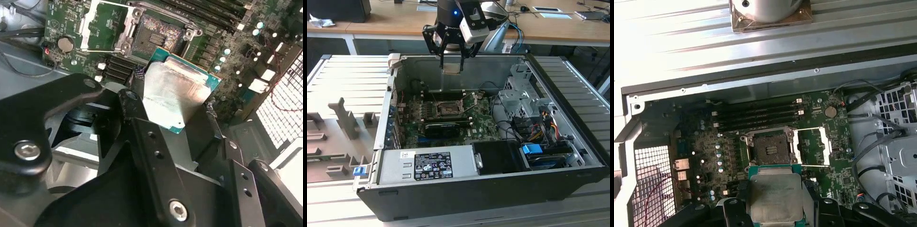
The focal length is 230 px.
Which is the more faraway one, the cpu located at column 176, row 91 or the point at column 33, row 75?
(A) the point at column 33, row 75
(B) the cpu located at column 176, row 91
A
Which has more distance from the camera: the point at column 72, row 198 or the point at column 216, row 201?
(A) the point at column 216, row 201
(B) the point at column 72, row 198
A
Checking: how far is the point at column 300, row 129 from my camera right now?
(A) 14.2 centimeters
(B) 24.0 centimeters
B
what depth is the point at column 6, row 54 at
(A) 31.4 centimeters
(B) 15.2 centimeters
A
Which is nearer to us in this shot, the point at column 261, row 101 or the point at column 120, row 108?
(A) the point at column 120, row 108
(B) the point at column 261, row 101
A
